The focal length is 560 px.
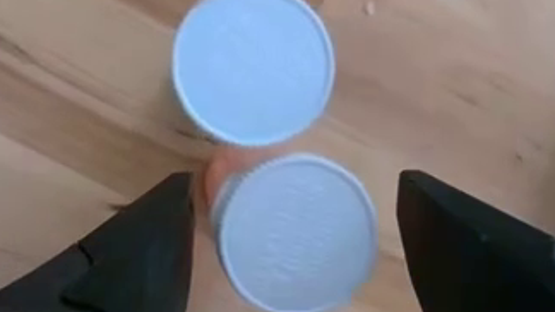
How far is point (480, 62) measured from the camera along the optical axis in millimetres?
162

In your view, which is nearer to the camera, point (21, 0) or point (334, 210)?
point (334, 210)

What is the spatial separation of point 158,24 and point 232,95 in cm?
6.6

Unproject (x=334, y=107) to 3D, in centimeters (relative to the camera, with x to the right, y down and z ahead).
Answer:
(1.6, -1.4, 15.4)

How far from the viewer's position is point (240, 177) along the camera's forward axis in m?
0.092

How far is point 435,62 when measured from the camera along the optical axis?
0.159 meters

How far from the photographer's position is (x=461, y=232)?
82 mm

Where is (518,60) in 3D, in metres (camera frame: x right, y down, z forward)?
(0.071, -0.028, 0.164)

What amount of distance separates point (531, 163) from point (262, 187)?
111 millimetres

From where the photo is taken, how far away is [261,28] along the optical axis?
0.085 m

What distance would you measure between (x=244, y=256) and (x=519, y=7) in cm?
12.2

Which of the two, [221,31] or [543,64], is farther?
[543,64]

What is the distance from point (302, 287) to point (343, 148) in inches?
2.76

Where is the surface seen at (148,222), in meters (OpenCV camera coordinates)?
(-0.019, 0.009, 0.081)

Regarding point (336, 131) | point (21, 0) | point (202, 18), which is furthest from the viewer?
point (336, 131)

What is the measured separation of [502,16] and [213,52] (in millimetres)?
112

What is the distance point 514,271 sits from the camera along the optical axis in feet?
0.230

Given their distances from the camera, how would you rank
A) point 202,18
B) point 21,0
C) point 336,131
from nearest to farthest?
1. point 202,18
2. point 21,0
3. point 336,131

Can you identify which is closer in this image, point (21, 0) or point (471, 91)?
point (21, 0)

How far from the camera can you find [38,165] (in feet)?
0.453

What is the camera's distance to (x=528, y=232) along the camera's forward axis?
80 millimetres

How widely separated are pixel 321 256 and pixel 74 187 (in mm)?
77

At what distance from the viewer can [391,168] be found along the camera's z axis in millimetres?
159
